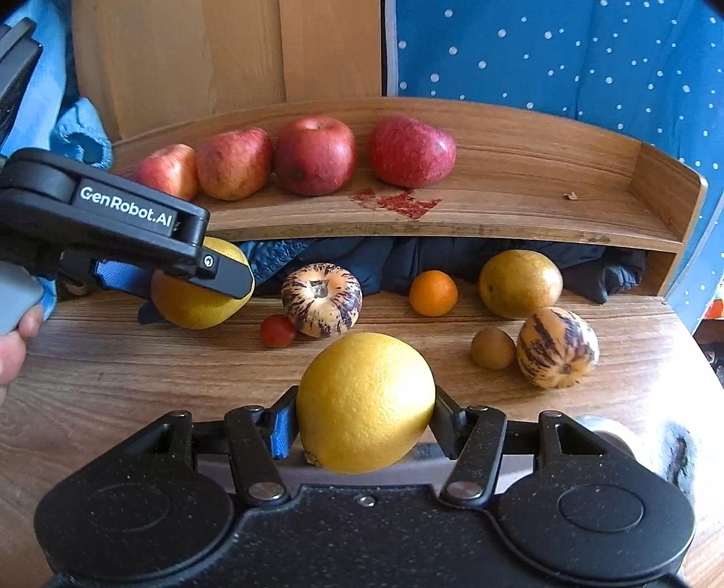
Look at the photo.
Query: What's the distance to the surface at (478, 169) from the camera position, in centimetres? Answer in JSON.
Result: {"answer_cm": 29.4}
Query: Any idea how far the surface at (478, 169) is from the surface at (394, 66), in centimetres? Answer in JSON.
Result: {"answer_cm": 12.7}
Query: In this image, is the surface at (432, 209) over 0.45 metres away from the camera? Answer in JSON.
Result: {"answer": false}
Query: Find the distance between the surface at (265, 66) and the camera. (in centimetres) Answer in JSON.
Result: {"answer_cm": 24.5}
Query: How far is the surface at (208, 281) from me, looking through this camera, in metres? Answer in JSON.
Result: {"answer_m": 0.142}
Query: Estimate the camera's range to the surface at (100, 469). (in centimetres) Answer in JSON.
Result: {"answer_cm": 5.0}
